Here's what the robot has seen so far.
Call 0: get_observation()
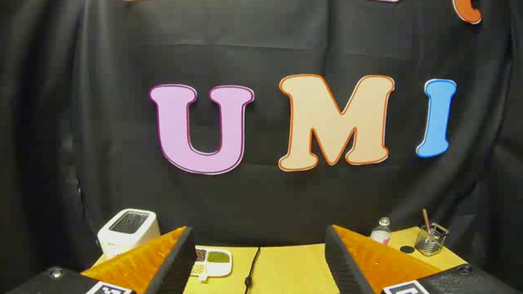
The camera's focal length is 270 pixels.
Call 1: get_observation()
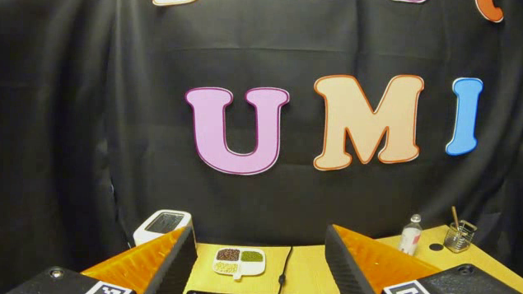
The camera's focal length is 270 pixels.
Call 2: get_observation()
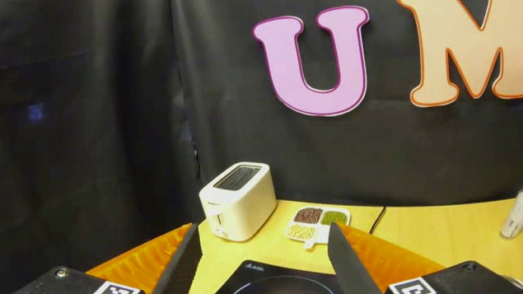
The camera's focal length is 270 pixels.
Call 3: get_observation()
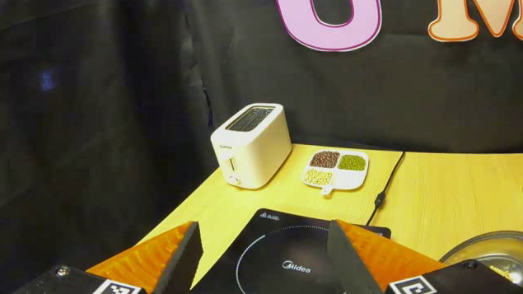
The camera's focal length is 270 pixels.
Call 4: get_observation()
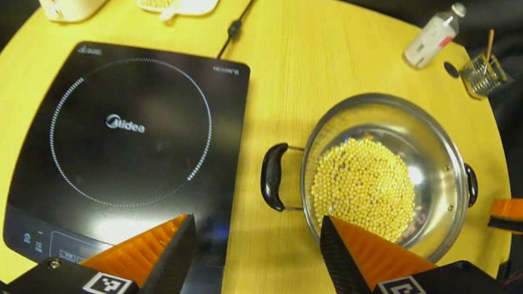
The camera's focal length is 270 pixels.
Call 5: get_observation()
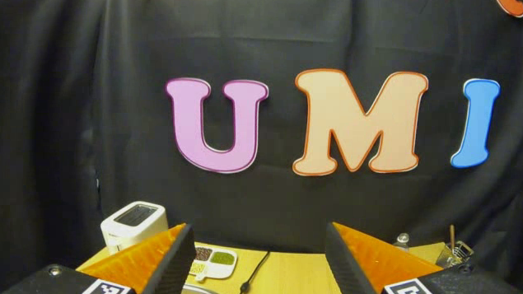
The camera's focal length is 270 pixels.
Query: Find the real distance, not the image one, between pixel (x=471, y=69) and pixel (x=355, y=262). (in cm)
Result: 74.1 cm
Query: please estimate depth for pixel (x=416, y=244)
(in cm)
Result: 68.7 cm
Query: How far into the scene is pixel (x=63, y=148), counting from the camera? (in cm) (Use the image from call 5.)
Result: 67.2 cm
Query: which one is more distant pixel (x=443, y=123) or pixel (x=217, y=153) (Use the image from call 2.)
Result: Pixel (x=217, y=153)
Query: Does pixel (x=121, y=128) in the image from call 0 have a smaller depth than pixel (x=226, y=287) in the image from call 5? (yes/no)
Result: No
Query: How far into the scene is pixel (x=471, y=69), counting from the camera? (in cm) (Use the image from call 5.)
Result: 52.9 cm
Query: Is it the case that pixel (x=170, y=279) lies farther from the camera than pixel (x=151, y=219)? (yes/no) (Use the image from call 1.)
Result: No
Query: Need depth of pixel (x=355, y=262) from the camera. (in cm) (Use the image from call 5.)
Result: 10.4 cm
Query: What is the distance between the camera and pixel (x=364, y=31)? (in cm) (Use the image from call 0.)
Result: 66.4 cm
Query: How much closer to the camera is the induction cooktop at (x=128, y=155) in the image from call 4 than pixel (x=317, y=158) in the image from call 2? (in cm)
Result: 44.1 cm
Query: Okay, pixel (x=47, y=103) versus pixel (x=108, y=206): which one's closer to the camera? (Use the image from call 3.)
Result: Pixel (x=47, y=103)
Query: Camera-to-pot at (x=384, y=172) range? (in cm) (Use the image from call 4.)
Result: 36.4 cm
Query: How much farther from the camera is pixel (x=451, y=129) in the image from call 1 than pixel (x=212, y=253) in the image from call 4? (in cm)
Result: 44.7 cm
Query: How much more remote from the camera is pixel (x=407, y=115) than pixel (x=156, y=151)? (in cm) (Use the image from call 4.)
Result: 7.4 cm
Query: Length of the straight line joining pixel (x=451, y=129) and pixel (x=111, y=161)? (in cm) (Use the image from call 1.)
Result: 113.4 cm
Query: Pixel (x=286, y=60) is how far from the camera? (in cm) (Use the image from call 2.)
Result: 61.9 cm
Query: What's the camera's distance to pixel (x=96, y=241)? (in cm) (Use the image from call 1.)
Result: 71.5 cm
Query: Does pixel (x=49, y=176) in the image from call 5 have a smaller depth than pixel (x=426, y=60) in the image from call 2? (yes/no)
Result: No
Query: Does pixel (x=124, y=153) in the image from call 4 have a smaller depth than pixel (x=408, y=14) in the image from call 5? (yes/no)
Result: Yes
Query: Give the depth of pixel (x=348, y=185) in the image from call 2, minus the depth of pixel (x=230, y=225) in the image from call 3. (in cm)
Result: 13.3 cm
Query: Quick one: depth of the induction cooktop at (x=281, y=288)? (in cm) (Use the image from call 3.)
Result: 34.8 cm
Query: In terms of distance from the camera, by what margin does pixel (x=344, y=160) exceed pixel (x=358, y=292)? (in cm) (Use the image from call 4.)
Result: 27.2 cm
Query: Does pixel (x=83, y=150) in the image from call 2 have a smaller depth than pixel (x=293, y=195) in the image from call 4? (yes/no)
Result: No
